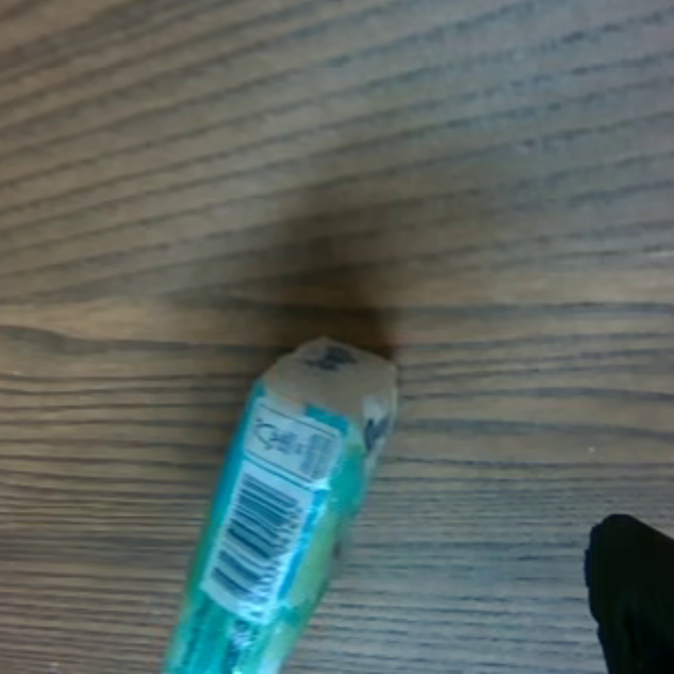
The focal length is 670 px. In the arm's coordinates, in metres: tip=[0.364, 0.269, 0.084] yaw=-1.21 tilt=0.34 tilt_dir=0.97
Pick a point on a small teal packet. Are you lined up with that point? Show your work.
Small teal packet: at (320, 408)
Going straight down, the gripper lands at: (305, 459)
Error right in the image: about 0.003 m
Error up in the image: about 0.010 m
Image right, in the arm's axes = (cos(yaw), sin(yaw)) = (cos(-1.21), sin(-1.21)) = (0.353, -0.936)
Image up, in the arm's axes = (-sin(yaw), cos(yaw)) = (0.936, 0.353)
Move = error right * image right + error up * image up = 0.003 * (0.353, -0.936) + 0.010 * (0.936, 0.353) = (0.010, 0.001) m
Goal = tip + move = (0.364, 0.269) + (0.010, 0.001) = (0.374, 0.270) m
Length of the move = sqrt(0.010^2 + 0.001^2) = 0.010 m
Lined up (within 0.02 m)? 0.010 < 0.02, so yes
